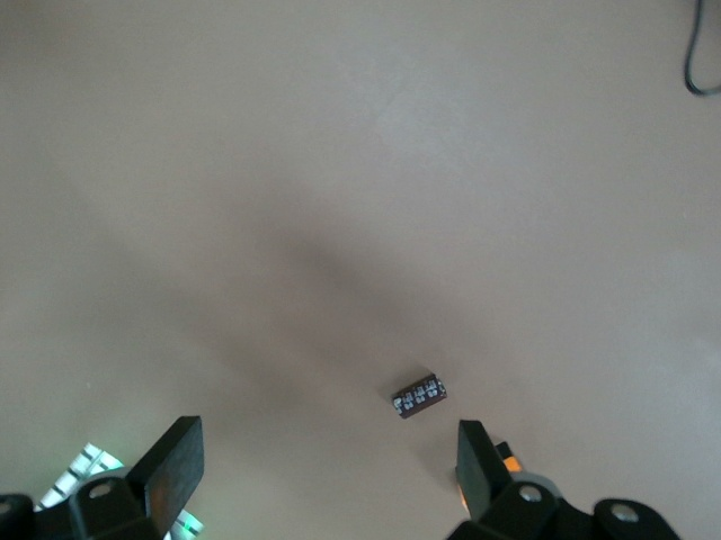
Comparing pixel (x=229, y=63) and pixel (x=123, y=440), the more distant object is pixel (x=123, y=440).
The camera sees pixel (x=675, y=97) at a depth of 46cm.
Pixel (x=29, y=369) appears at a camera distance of 57cm.
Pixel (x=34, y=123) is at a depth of 50cm.
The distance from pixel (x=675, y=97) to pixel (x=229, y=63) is 48cm.
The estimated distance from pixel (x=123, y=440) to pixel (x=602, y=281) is 65cm.
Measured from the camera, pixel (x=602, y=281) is 50cm away.
